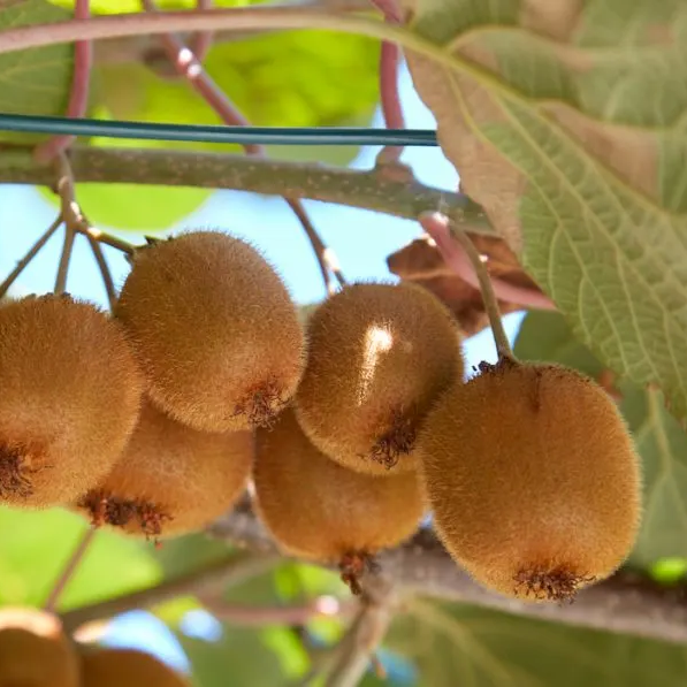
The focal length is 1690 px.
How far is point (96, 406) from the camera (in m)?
0.40
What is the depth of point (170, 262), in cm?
41.9
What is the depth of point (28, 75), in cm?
49.4
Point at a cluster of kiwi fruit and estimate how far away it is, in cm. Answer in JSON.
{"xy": [136, 399], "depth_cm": 41.1}
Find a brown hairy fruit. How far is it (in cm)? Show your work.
Position in the image: (532, 480)
Edge pixels: (482, 366), (581, 586)
Apparent span = sqrt((581 - 482)^2 + (586 - 366)^2) = 241 px
Actual span ≈ 5.7 cm
Depth = focal length * actual span / apparent span = 1690 * 5.7 / 241 = 40.0 cm
